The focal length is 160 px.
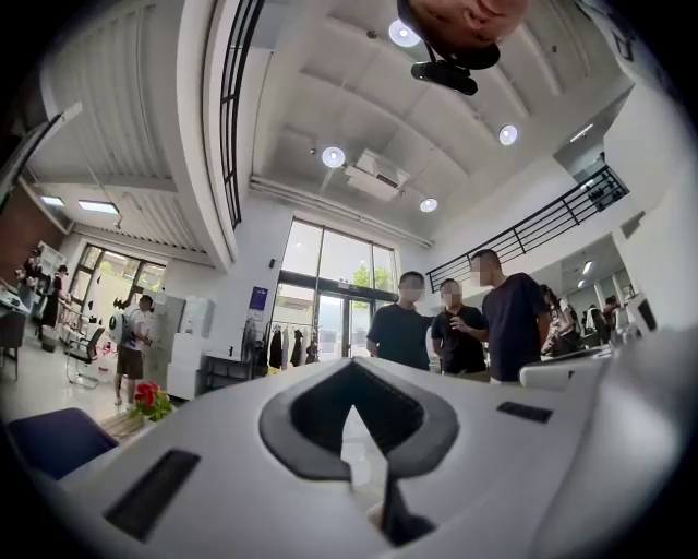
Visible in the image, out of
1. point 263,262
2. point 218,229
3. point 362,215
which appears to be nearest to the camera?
point 218,229

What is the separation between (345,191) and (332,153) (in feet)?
5.493

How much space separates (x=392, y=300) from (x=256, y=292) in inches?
145.33

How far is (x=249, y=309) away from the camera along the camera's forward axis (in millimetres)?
2948

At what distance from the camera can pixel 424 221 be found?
605.6 centimetres

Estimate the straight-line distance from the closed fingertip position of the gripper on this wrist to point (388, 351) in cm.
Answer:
124.8

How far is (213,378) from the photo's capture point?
211.9 centimetres

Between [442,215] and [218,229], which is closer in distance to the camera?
[218,229]

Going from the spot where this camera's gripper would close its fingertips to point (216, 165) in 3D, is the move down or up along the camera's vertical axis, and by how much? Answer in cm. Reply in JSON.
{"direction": "up", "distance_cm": 136.2}

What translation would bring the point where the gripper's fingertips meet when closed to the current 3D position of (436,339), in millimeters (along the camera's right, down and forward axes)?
(812, 519, 1301)

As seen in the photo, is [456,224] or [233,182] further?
[456,224]

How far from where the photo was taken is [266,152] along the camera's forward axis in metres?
3.206

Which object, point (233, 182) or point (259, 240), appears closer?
point (233, 182)

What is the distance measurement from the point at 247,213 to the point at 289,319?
2813 millimetres

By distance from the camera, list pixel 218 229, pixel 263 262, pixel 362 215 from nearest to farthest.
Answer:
pixel 218 229, pixel 263 262, pixel 362 215

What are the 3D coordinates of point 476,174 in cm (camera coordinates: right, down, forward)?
(406.1, -339.6, 402.2)

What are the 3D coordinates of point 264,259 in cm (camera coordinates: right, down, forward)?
(-192.7, -44.1, 343.4)

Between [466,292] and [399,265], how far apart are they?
2.162 metres

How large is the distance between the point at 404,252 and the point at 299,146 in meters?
4.567

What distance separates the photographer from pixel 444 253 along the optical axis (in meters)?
5.112

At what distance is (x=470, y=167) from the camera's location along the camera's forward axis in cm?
393.7

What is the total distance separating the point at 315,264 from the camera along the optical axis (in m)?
4.184

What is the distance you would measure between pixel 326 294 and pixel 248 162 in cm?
369.2

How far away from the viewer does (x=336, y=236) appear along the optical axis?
488.6cm

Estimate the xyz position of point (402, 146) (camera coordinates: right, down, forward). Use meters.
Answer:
(1.459, -3.678, 3.743)

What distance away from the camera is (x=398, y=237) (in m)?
5.618

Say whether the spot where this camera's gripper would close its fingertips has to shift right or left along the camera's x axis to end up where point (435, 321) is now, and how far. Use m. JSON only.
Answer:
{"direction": "right", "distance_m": 0.797}
